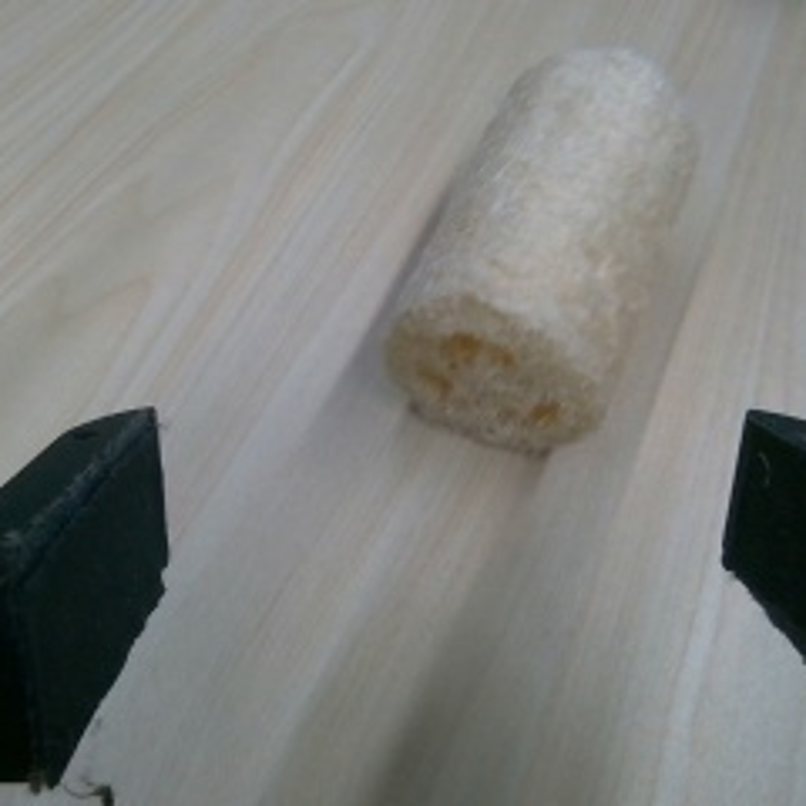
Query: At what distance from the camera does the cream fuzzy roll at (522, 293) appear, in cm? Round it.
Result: approx. 13 cm
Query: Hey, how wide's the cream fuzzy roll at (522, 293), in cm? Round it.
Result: approx. 4 cm
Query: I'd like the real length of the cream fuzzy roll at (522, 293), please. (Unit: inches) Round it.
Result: approx. 4 in
